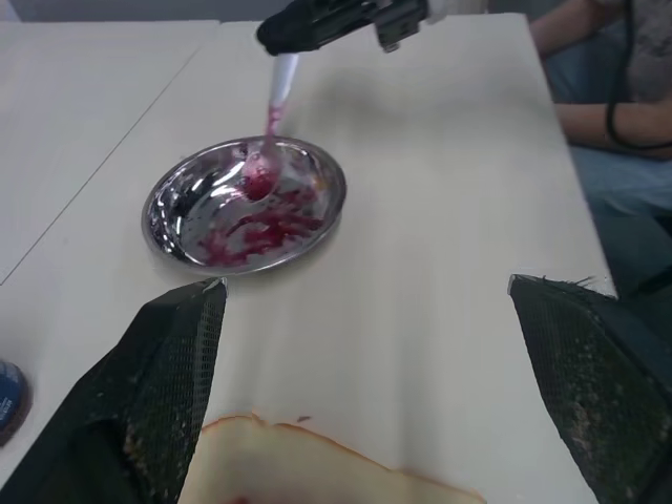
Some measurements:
Query: From this vantage point, how far off is the spoon? Answer in cm. Leave out the unit.
Result: 32.4
